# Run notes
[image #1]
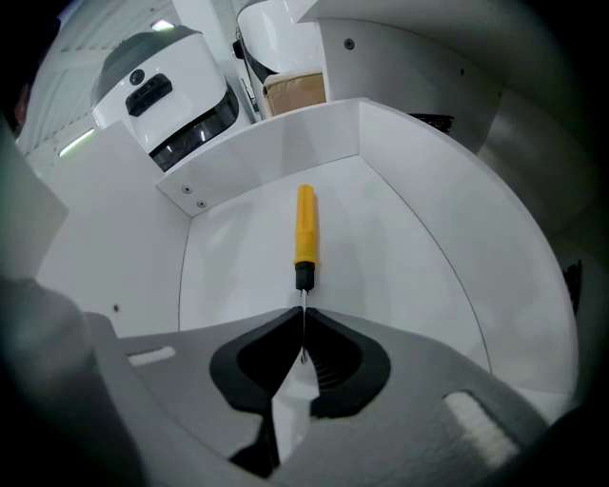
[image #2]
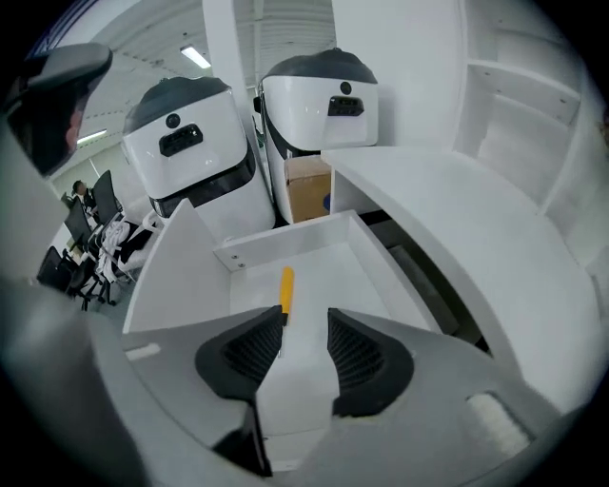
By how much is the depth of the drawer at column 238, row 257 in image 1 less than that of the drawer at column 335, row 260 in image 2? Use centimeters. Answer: 16.0
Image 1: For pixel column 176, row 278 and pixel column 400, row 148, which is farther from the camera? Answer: pixel column 176, row 278
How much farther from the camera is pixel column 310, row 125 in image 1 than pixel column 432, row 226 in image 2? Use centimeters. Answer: 6.1
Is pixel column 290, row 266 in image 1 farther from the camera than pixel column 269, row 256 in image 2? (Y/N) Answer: N.
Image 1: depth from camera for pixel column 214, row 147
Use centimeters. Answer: 13.2
